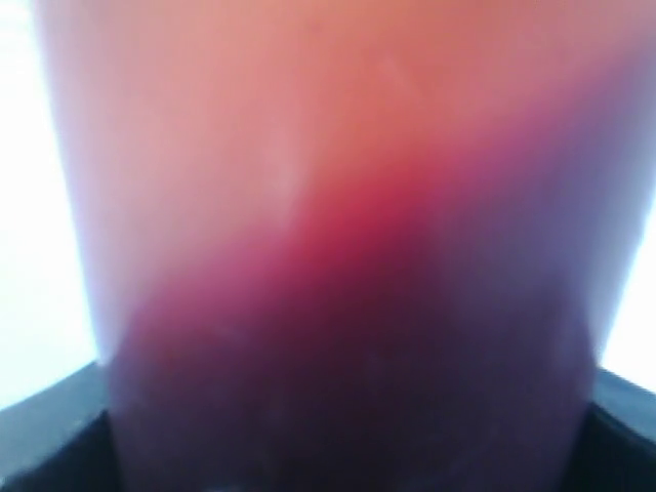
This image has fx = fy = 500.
**Are the camera and the spot at (632, 400) separated by more than 5 inches?**
no

**Let me know the depth of the spot at (629, 406). Answer in inches.**
approximately 2.9 inches

**How far does the camera sit from the spot at (73, 417)? Answer in inches.**
approximately 2.7 inches

**Where along the depth axis is the spot at (24, 444), counting from the camera? Answer in inches.**
approximately 2.4 inches

**In this picture, how far from the camera is the spot at (602, 457)? Answer in inches.**
approximately 2.8 inches

**Is distance camera to the spot at (592, 468) smaller than 6 inches?**
yes

**Please give distance of the spot at (24, 444) from the spot at (592, 468). Answer in inches.**
approximately 3.0 inches

